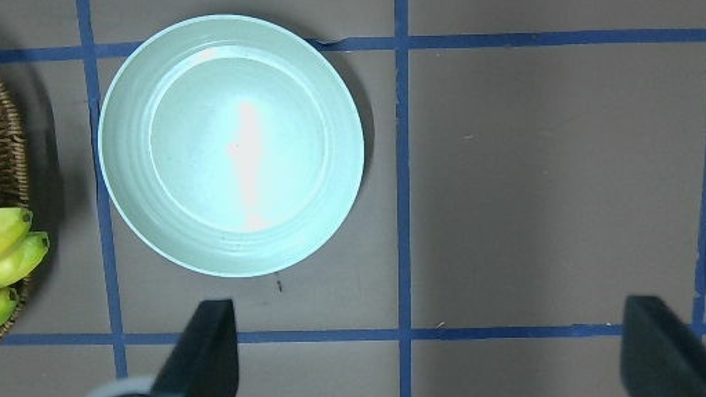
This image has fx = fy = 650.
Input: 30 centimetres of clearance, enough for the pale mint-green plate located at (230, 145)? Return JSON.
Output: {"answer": true}
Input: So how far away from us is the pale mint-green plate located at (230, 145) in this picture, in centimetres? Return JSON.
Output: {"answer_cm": 49.5}
